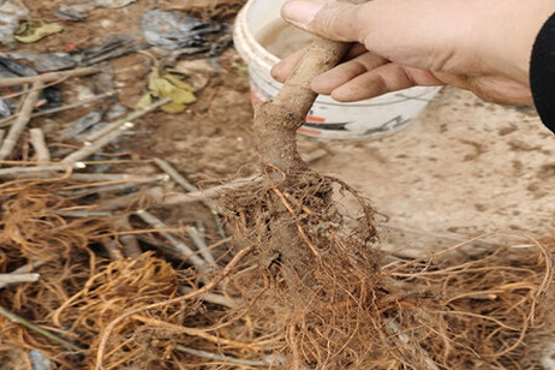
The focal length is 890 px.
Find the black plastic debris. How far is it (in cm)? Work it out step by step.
Pixel: (184, 34)
Edge pixels: (141, 25), (230, 42)
Apparent span = sqrt((230 - 141)^2 + (42 - 25)^2) = 91 px
Physical span: about 13.9 cm
Distance from the camera = focal length * physical span / apparent span = 890 * 13.9 / 91 = 135.9 cm
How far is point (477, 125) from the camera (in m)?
1.251
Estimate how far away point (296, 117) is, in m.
0.882
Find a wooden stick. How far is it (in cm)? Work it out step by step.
Pixel: (181, 196)
Edge pixels: (97, 208), (261, 179)
Apparent span = sqrt((261 - 97)^2 + (208 - 179)^2) = 167 px
Physical span: about 20.8 cm
Distance from the camera = focal length * physical span / apparent span = 890 * 20.8 / 167 = 110.9 cm
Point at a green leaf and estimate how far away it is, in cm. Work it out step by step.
Pixel: (169, 91)
Edge pixels: (148, 83), (195, 100)
Apparent span = sqrt((195 - 148)^2 + (100 - 83)^2) = 50 px
Physical span: about 7.2 cm
Distance from the camera = focal length * physical span / apparent span = 890 * 7.2 / 50 = 128.2 cm
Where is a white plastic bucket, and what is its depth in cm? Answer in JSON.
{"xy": [323, 108], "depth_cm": 115.4}
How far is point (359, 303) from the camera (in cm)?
89.9
